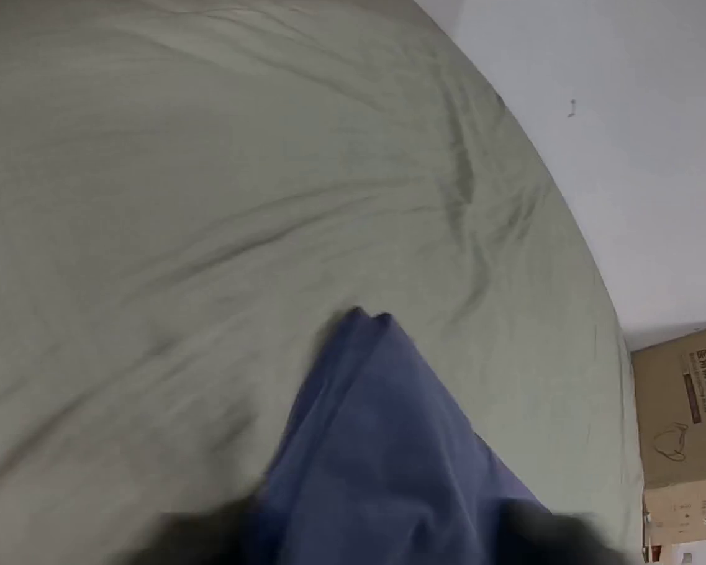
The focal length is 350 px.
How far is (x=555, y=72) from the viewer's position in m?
0.77

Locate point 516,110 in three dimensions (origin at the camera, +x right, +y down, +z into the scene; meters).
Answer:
(0.445, -0.512, 0.881)

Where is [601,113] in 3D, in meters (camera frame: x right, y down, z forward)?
(0.661, -0.513, 0.766)

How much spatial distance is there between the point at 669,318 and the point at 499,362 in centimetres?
124.3

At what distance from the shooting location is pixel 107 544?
60 millimetres

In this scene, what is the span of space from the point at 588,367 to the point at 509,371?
0.31 m

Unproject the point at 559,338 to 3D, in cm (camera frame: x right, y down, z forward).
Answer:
(24.6, 5.9, 37.2)

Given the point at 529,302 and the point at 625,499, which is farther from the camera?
the point at 625,499

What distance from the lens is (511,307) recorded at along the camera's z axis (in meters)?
0.30

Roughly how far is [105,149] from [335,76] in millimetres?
192

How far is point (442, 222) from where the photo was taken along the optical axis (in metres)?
0.26

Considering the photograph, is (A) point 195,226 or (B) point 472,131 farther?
(B) point 472,131

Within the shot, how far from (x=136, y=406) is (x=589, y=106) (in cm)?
112.3

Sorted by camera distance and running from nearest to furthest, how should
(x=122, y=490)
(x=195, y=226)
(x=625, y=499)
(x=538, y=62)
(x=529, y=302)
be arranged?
(x=122, y=490)
(x=195, y=226)
(x=529, y=302)
(x=625, y=499)
(x=538, y=62)

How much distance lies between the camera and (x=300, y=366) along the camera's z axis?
0.431 ft

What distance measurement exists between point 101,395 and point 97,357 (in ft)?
0.04

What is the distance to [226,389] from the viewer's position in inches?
4.19

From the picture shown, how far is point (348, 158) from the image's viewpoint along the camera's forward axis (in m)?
0.21

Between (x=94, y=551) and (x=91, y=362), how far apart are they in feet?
0.17

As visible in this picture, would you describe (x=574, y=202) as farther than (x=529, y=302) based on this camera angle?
Yes

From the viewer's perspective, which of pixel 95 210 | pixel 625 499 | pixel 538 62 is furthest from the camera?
pixel 538 62

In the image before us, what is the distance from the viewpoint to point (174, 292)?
0.11m

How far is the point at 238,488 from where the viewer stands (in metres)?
0.09
